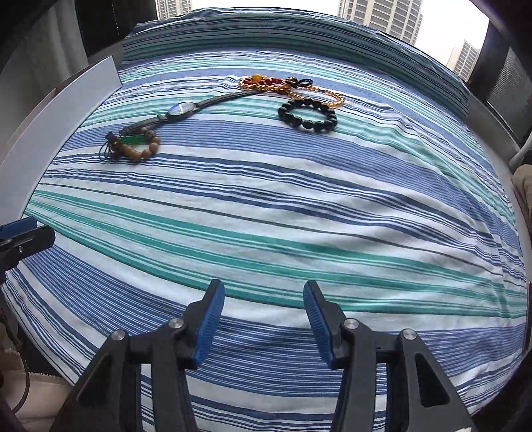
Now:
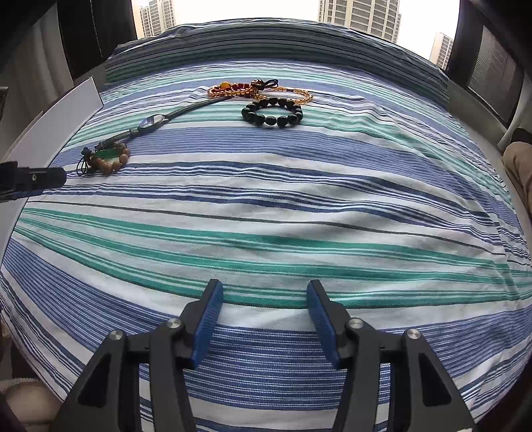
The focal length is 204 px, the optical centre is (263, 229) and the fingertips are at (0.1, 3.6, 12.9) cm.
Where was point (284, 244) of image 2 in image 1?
[323, 252]
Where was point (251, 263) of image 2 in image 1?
[295, 269]
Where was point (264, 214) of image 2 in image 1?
[305, 222]
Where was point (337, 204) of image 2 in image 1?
[368, 218]
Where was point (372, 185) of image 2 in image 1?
[397, 202]
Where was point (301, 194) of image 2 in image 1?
[338, 206]
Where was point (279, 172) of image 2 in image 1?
[318, 181]
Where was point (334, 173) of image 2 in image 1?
[367, 187]
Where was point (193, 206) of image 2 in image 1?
[237, 208]
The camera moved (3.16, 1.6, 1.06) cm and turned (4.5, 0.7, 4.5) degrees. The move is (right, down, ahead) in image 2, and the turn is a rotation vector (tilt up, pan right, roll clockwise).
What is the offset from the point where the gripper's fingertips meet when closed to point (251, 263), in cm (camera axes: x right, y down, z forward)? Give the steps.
In image 1: (295, 269)
Lens distortion: small
Without the rotation = (295, 269) rotated by (-4.5, -0.7, -4.5) degrees = (297, 283)
Disparity in x = 297 - 251 = 46 px
Pixels from centre = 297 - 263 = 34 px
Depth = (focal length * move right - pixels from centre * move ahead) / disparity = (204 * 3.16 - 34 * 1.06) / 46 = (644.64 - 36.04) / 46 = 608.6 / 46 = 13.2 cm
Right of the camera = (x - centre x) * depth / focal length = (251 - 263) * 13.2 / 204 = -0.8 cm
Down from the camera = (y - centre y) * depth / focal length = (263 - 229) * 13.2 / 204 = 2.2 cm
Offset = (right, down, depth) - fingertips = (-0.8, 2.2, 13.2) - (0.1, 3.6, 12.9) = (-0.9, -1.4, 0.3) cm
Would closing now pinch that exact spot? maybe
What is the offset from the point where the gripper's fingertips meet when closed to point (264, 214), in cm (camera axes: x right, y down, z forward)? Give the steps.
In image 1: (305, 222)
Lens distortion: small
Without the rotation = (305, 222) rotated by (-4.5, -0.7, -4.5) degrees = (302, 235)
Disparity in x = 302 - 264 = 38 px
Pixels from centre = 302 - 263 = 39 px
Depth = (focal length * move right - pixels from centre * move ahead) / disparity = (204 * 3.16 - 39 * 1.06) / 38 = (644.64 - 41.34) / 38 = 603.3 / 38 = 15.9 cm
Right of the camera = (x - centre x) * depth / focal length = (264 - 263) * 15.9 / 204 = 0.1 cm
Down from the camera = (y - centre y) * depth / focal length = (214 - 229) * 15.9 / 204 = -1.2 cm
Offset = (right, down, depth) - fingertips = (0.1, -1.2, 15.9) - (0.1, 3.6, 12.9) = (0.0, -4.8, 3.0) cm
Would closing now pinch that exact spot? no
